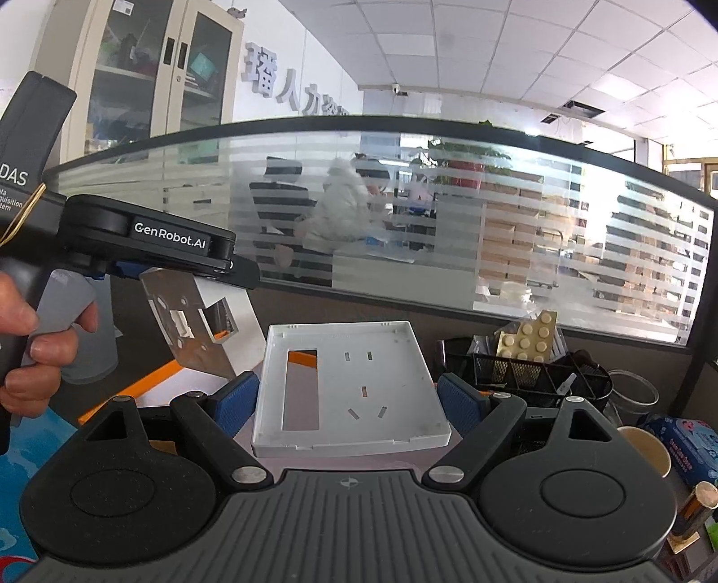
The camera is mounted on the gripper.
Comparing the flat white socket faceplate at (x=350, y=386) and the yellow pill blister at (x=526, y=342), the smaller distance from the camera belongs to the flat white socket faceplate.
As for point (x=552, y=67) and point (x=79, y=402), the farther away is point (x=552, y=67).
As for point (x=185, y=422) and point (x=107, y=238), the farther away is point (x=107, y=238).
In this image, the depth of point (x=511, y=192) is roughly 33.2 cm.
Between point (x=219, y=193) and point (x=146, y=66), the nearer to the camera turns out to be point (x=219, y=193).
